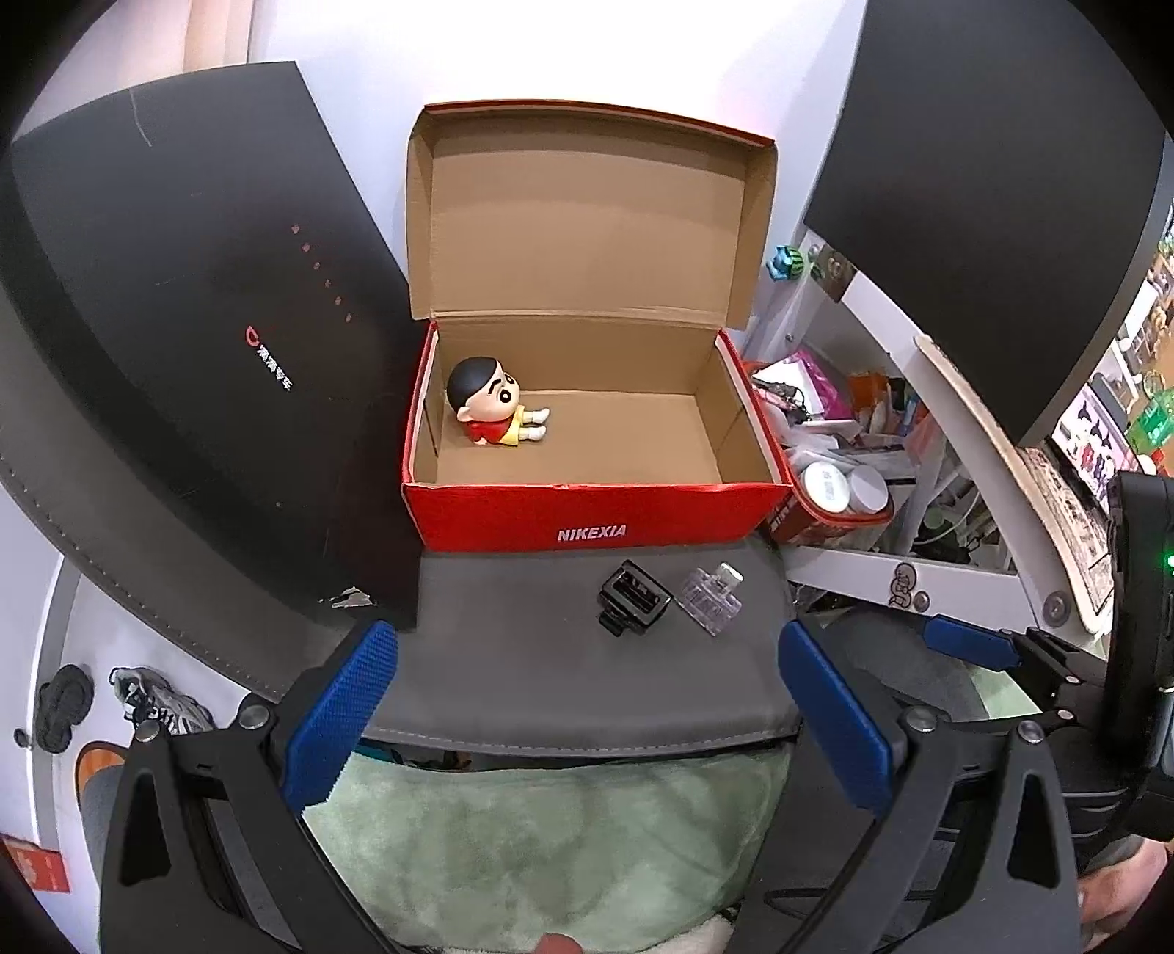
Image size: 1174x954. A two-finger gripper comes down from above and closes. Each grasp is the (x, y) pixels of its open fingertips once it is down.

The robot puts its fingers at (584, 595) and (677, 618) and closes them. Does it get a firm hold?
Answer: Yes

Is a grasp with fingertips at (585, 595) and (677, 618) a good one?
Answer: Yes

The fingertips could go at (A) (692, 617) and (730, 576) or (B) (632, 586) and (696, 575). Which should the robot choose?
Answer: A

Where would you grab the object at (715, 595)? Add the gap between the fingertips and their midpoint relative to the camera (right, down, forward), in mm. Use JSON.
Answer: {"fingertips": [[668, 591], [745, 598]], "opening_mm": 74, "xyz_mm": [103, 88, 378]}

